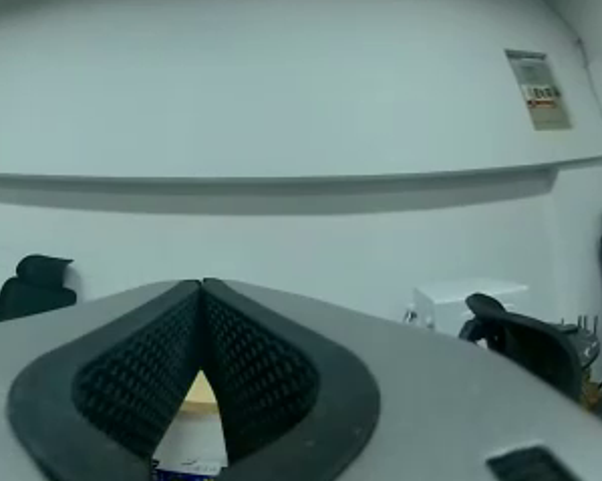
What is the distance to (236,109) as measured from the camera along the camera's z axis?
4.515ft

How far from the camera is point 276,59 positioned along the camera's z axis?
143.7cm

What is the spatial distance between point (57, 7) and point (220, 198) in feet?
5.994

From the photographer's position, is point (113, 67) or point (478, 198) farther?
point (478, 198)

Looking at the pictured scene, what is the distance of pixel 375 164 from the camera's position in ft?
4.859

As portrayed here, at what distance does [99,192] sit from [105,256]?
0.352 meters

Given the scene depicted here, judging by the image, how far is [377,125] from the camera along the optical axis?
1.503m

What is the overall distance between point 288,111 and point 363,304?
1010 mm

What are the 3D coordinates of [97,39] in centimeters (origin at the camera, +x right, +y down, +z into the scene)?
(-117.8, -115.8, 124.6)

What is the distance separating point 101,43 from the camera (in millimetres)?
1252

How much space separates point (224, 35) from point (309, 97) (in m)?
0.619

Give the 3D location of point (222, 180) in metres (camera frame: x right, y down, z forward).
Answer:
(-0.360, -0.272, 1.382)

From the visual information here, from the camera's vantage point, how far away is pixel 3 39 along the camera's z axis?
3.585 ft

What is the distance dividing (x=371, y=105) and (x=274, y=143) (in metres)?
0.558

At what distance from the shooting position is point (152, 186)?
143.5cm

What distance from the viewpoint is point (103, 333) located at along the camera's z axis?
0.073 m

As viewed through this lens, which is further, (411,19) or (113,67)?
(411,19)

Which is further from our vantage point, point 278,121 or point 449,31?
point 449,31

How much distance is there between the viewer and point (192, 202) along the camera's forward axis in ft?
4.829

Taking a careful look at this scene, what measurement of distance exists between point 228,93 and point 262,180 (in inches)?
18.99

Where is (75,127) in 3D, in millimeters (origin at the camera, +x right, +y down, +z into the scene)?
(-1159, -528, 1208)
